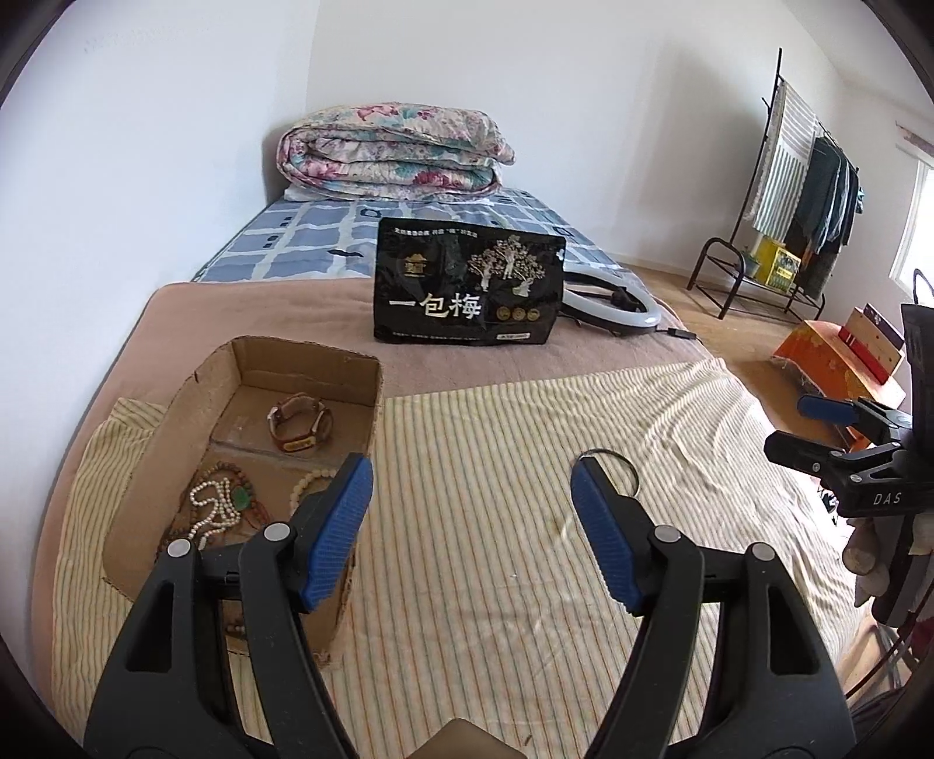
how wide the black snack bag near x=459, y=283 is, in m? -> 0.147 meters
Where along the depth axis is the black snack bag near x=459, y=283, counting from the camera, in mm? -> 421 millimeters
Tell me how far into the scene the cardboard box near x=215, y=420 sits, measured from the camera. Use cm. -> 27.8 centimeters
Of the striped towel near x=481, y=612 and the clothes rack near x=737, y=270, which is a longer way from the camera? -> The clothes rack
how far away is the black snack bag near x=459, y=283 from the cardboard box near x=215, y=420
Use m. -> 0.309 meters
